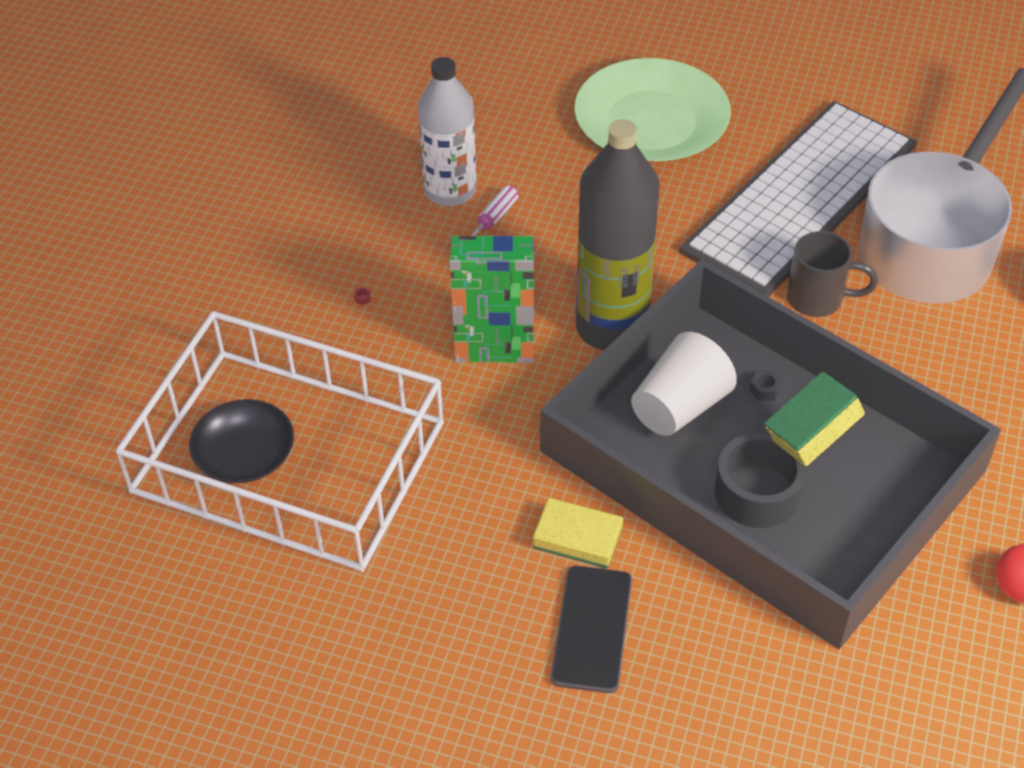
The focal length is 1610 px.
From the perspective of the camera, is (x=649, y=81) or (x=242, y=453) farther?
(x=649, y=81)

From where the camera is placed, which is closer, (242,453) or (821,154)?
(242,453)

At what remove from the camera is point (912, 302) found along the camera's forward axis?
196.4 centimetres

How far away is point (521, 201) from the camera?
2084 mm

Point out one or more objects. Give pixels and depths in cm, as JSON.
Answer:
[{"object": "plate", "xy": [657, 106], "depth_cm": 219.3}, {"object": "screwdriver", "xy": [497, 208], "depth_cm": 204.6}]

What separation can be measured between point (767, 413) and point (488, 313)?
34.1cm

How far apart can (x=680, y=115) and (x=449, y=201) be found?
1.153 feet

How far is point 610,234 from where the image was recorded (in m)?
1.769

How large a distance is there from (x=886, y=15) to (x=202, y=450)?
1189 millimetres

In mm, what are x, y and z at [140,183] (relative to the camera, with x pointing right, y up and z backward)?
(-487, 263, -2113)

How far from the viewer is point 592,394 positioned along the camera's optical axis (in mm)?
1836

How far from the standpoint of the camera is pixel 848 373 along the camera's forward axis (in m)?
1.845

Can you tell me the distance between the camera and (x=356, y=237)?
2.045 m

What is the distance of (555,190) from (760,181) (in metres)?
0.265

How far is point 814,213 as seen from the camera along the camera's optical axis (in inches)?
80.31

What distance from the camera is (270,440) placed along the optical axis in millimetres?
1833

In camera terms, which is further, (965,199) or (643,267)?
(965,199)

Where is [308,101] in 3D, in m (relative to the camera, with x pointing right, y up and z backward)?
(-0.280, 0.388, -2.214)
